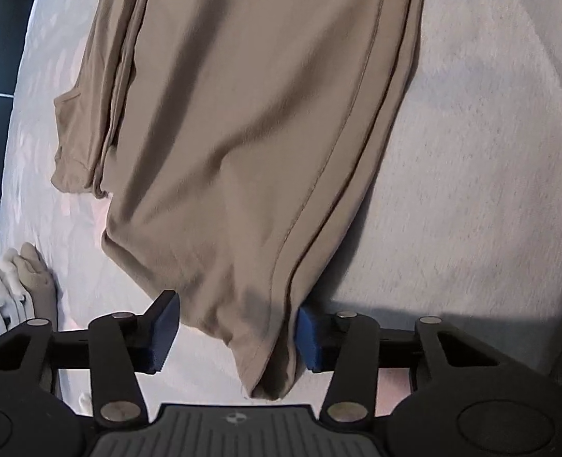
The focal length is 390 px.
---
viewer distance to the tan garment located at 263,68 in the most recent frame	159 millimetres
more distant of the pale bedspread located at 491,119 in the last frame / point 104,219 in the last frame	point 104,219 in the last frame
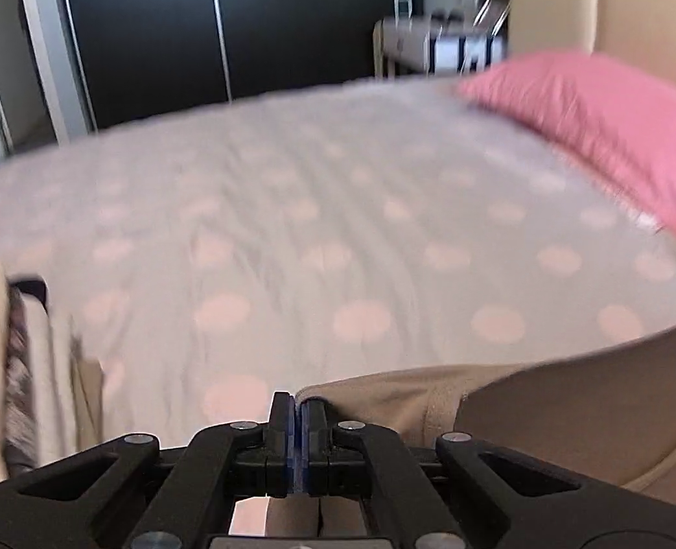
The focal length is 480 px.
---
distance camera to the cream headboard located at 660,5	954 millimetres
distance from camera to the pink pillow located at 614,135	886 millimetres
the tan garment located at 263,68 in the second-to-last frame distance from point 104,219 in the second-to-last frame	227 millimetres
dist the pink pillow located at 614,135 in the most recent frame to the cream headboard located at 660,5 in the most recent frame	534 millimetres
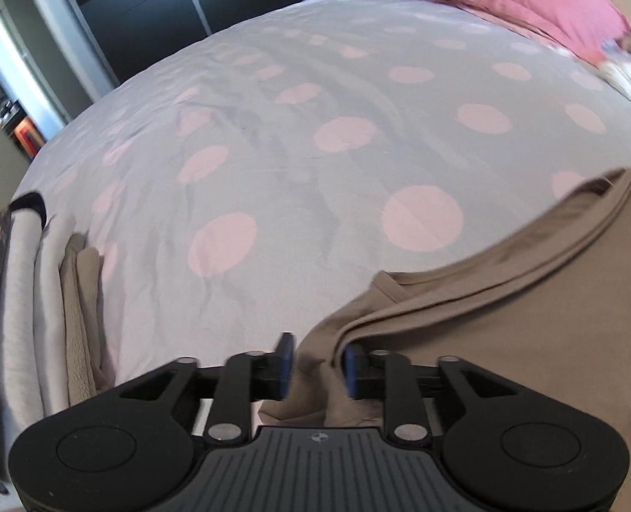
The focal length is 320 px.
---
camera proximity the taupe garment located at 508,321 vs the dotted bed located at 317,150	the taupe garment
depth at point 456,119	332 millimetres
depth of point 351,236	262 millimetres
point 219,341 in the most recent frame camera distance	231 millimetres
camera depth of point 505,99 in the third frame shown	344 millimetres
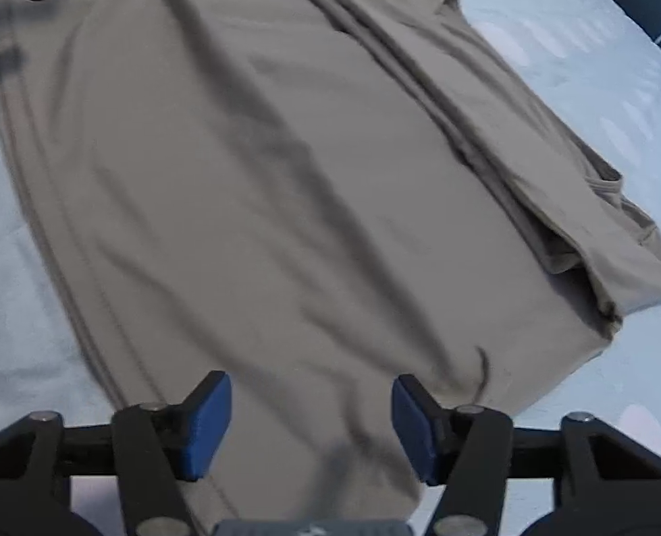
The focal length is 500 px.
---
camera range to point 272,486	174 millimetres
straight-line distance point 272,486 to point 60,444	114 millimetres
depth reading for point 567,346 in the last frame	282 millimetres
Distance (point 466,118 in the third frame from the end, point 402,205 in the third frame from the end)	536 millimetres
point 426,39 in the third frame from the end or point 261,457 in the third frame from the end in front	point 261,457 in the third frame from the end
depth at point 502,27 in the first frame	101 millimetres
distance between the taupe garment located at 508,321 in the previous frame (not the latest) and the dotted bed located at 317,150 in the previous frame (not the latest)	260 millimetres
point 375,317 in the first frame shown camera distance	136 millimetres
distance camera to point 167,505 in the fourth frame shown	61 millimetres
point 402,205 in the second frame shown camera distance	842 millimetres
